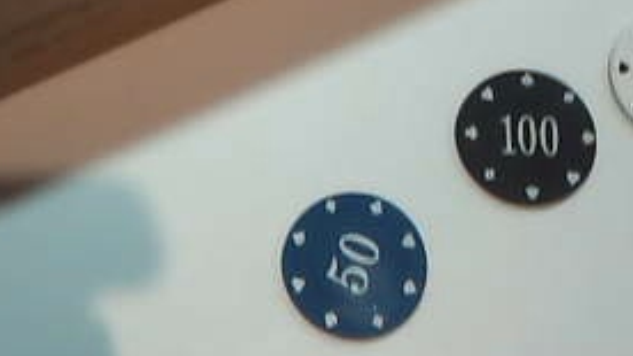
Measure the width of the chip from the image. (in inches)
1.5 in

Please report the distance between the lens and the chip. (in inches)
10.9 in

